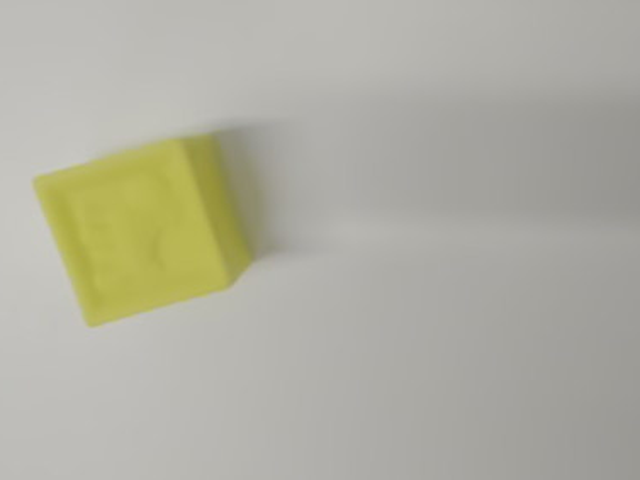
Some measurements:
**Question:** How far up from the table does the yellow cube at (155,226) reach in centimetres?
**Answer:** I'd say 5.3 centimeters.

